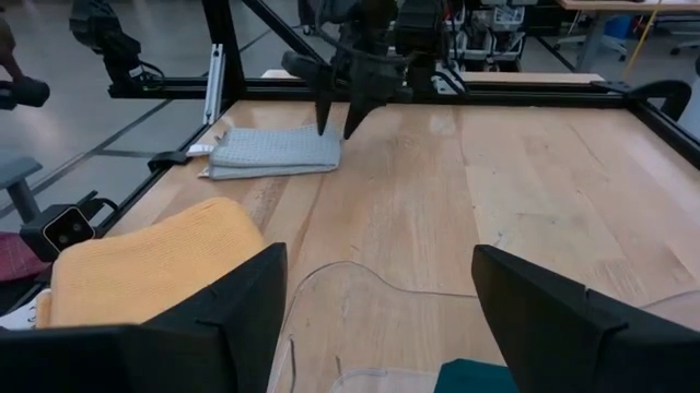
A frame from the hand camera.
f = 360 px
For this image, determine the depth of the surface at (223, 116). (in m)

0.646 m

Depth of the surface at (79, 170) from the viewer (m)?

2.054 m

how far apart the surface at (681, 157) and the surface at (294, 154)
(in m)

0.536 m

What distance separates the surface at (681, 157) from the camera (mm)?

485 mm

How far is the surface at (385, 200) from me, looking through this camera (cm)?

43.2 cm

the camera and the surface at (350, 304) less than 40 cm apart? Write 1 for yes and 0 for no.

1

